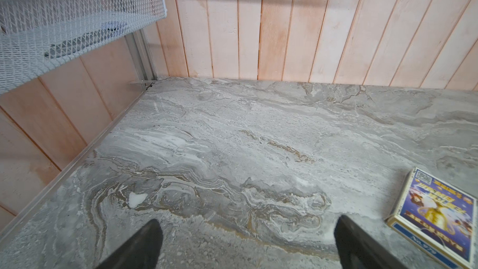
From the wrist camera view, is the small colourful box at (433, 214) on the gripper's left side?
no

How much further along its pointing direction must the tool tip go to reach the level of the small colourful box?
2.4 inches

